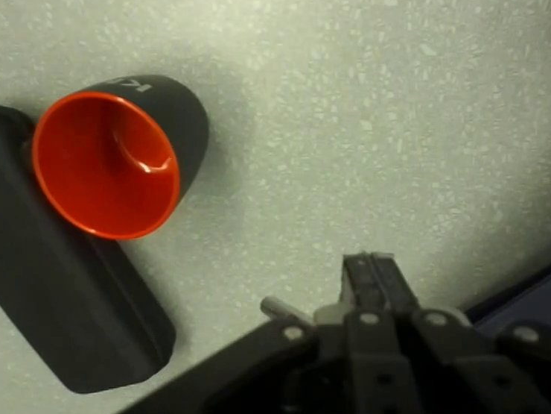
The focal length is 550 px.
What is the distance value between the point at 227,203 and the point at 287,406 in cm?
28.6

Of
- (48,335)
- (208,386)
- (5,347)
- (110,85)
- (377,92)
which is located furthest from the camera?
(5,347)

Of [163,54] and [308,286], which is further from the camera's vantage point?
[308,286]

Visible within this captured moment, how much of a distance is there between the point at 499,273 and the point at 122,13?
0.308m

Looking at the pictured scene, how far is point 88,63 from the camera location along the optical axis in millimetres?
376

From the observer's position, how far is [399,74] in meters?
0.340

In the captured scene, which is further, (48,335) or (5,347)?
(5,347)

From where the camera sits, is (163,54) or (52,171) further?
(163,54)

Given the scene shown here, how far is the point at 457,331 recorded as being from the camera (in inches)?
4.83

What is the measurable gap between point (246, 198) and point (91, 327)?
0.493 feet

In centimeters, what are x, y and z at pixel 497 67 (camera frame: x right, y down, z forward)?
(13.1, -8.2, 32.7)

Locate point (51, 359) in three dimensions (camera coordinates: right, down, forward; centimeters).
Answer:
(-17.7, 12.1, 42.4)

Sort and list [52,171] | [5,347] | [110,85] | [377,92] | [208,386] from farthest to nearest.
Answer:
[5,347]
[377,92]
[52,171]
[110,85]
[208,386]

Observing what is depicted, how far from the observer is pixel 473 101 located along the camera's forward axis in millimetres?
338

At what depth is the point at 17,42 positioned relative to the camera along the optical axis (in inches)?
14.93

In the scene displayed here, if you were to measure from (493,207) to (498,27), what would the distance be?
0.371 feet

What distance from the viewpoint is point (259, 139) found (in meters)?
0.375

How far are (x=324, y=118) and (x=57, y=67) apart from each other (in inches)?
7.42

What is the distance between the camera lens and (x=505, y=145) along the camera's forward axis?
345 mm

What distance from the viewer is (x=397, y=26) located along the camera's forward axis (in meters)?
0.328

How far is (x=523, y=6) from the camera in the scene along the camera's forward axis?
1.023ft

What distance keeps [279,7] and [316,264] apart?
0.181m

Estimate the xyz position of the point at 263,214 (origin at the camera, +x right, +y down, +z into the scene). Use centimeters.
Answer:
(-0.9, 0.6, 39.9)
